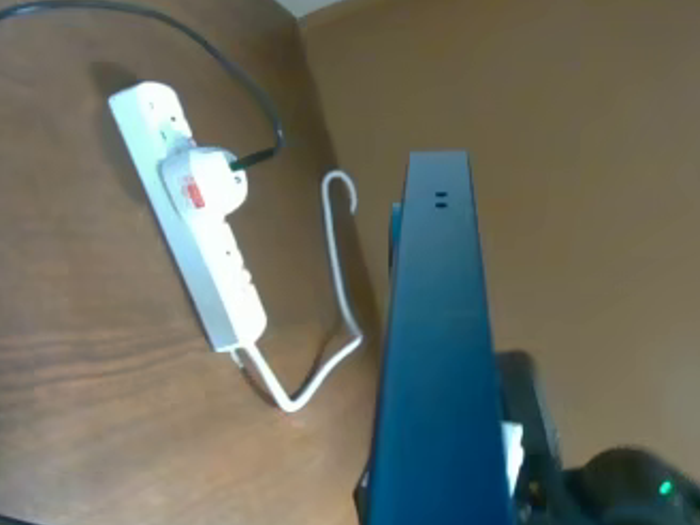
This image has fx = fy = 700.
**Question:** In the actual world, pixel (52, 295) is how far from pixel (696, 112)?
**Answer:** Around 29.3 in, point to point.

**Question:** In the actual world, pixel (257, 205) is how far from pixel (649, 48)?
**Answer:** Around 20.6 in, point to point.

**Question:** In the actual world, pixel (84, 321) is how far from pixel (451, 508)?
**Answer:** Around 15.7 in, point to point.

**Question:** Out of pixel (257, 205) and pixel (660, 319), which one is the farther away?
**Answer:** Pixel (660, 319), by depth.

